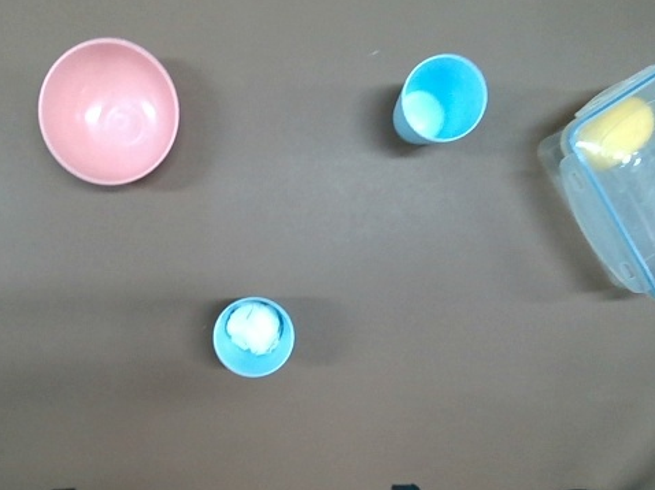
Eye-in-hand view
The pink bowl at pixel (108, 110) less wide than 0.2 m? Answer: yes
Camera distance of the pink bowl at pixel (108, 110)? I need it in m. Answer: about 0.539 m
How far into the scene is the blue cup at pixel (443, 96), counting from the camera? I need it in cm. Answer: about 53.2 cm
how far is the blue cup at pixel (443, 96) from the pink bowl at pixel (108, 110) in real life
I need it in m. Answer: about 0.339 m
